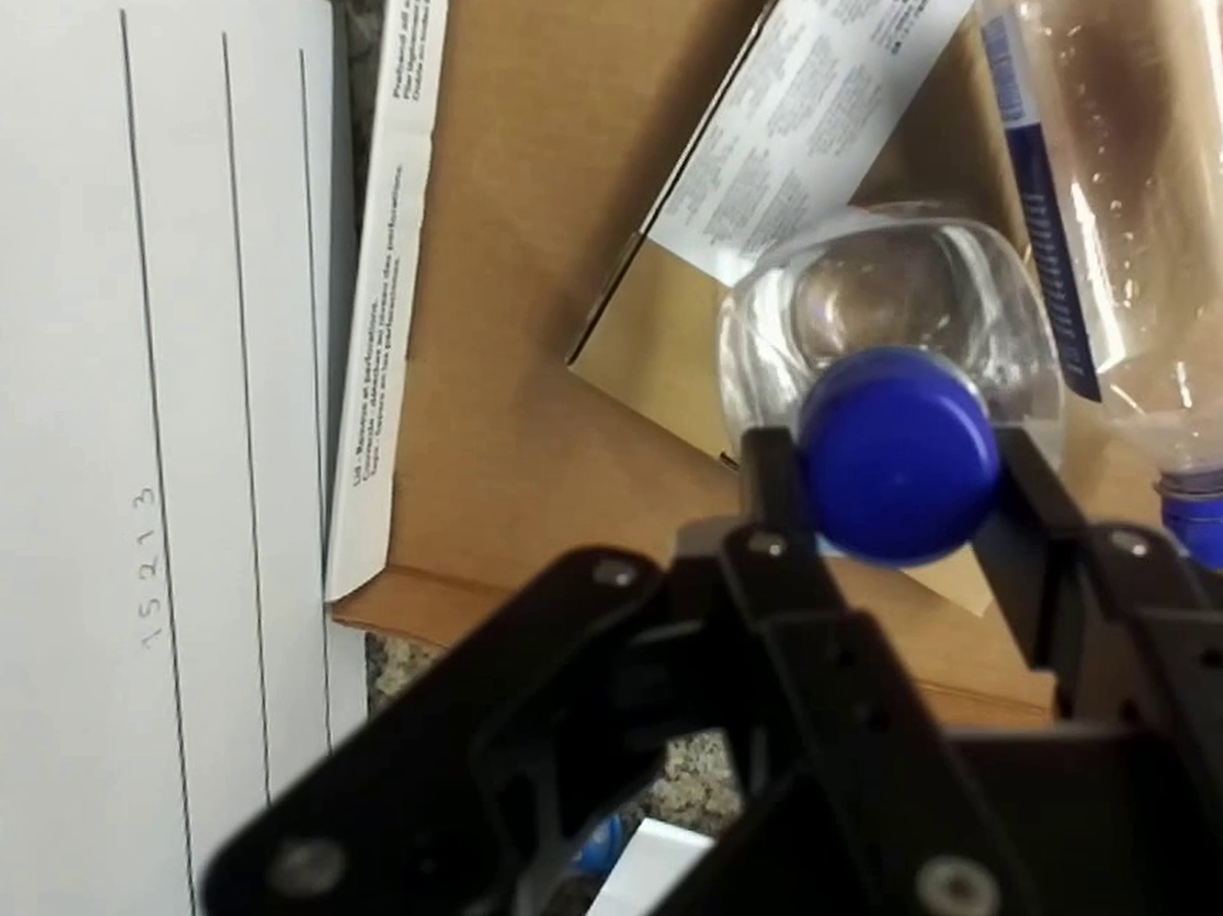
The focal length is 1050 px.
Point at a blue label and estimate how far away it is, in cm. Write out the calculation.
Location: (1038, 193)
Edges: (997, 18), (1085, 396)
Size in pixels = √((1085 - 997)² + (396 - 18)²) = 388 px
Real size ≈ 10.3 cm
Depth = focal length · real size / size in pixels = 1050 · 10.3 / 388 = 27.9 cm
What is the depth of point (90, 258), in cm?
24.0
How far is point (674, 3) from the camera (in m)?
0.340
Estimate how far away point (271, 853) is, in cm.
8.0
